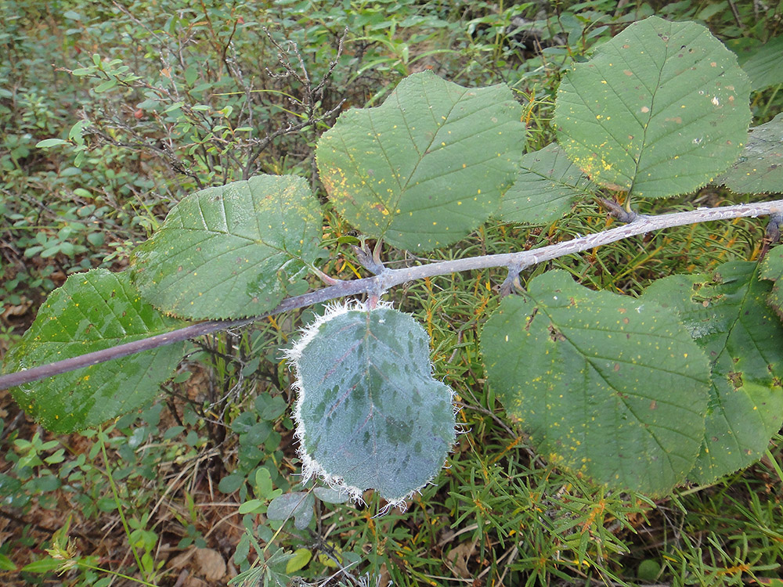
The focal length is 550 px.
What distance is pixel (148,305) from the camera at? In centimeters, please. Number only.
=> 21.2
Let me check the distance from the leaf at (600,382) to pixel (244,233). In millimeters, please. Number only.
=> 145
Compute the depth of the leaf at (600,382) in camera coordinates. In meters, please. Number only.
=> 0.202
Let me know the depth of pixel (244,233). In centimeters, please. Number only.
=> 21.3
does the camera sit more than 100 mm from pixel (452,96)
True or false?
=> true
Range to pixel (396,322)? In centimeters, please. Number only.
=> 20.6
